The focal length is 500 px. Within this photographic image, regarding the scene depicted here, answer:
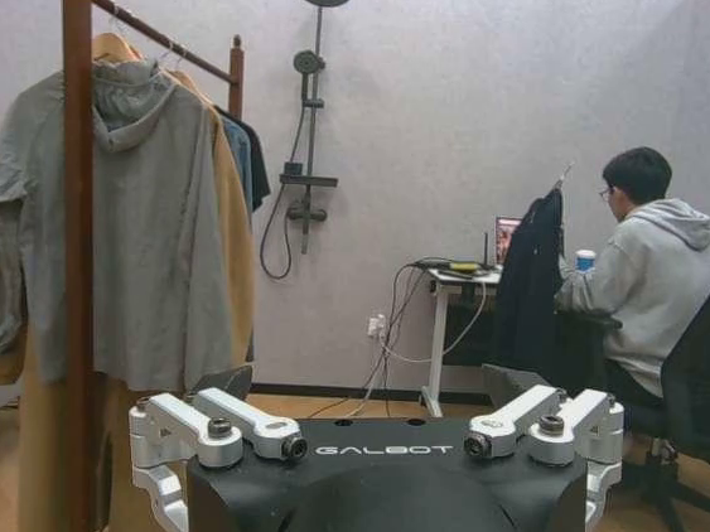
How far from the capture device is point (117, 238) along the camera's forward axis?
104.3 centimetres

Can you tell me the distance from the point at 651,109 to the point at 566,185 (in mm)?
598

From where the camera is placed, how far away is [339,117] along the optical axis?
96.33 inches

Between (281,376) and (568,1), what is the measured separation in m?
2.37

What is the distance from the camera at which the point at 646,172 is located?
1656mm

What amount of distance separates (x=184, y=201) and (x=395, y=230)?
1615 mm

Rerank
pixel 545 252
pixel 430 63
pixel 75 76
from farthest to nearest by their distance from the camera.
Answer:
pixel 430 63, pixel 545 252, pixel 75 76

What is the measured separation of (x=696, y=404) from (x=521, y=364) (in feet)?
1.67

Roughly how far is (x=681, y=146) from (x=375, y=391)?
1.98m

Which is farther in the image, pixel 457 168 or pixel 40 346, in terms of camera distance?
pixel 457 168

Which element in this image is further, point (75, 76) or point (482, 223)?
point (482, 223)

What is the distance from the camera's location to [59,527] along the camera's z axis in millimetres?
1184

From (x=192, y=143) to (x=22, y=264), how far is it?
1.525 ft

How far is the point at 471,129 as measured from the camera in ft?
8.20

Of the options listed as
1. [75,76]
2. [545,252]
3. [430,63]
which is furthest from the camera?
[430,63]

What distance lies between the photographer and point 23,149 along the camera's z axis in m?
1.02

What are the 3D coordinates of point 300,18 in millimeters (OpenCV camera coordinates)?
(-262, -1194, 2369)

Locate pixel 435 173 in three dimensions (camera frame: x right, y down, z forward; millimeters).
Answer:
(405, -468, 2516)

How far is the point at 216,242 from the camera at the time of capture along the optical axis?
1.02 meters

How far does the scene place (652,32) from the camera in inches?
98.14

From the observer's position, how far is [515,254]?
1798mm

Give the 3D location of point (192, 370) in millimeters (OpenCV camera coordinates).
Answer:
(-336, 215, 1021)
